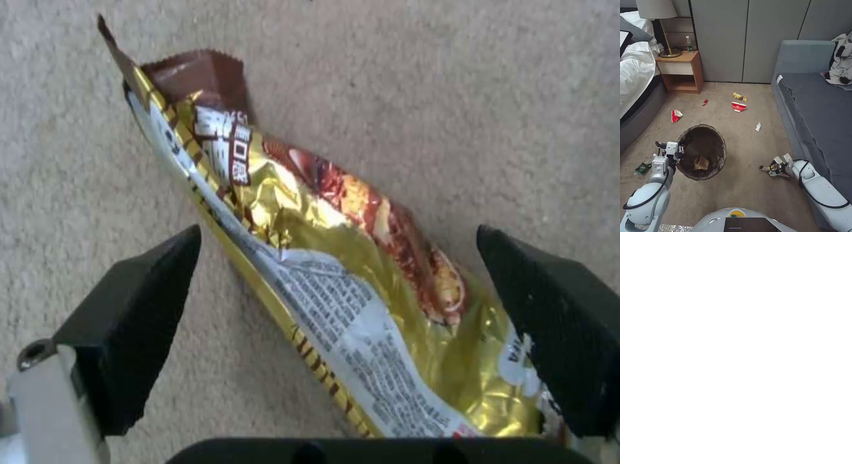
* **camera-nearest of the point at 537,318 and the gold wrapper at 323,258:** The point at 537,318.
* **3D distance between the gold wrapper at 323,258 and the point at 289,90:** 6cm.
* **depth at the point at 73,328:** 7cm.
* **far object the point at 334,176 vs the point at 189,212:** The point at 189,212.
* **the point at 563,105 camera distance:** 13cm.
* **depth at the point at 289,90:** 13cm.
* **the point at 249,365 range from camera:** 14cm.
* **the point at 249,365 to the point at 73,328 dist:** 8cm.
